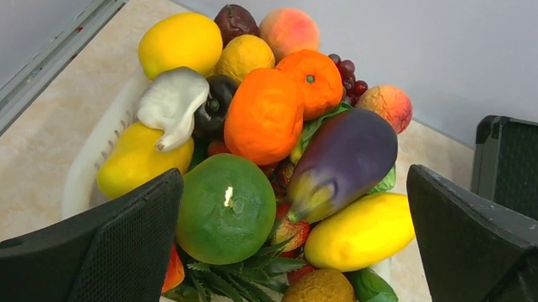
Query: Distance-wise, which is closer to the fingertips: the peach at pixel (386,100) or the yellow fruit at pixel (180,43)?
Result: the yellow fruit
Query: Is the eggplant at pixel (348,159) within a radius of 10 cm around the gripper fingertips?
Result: nope
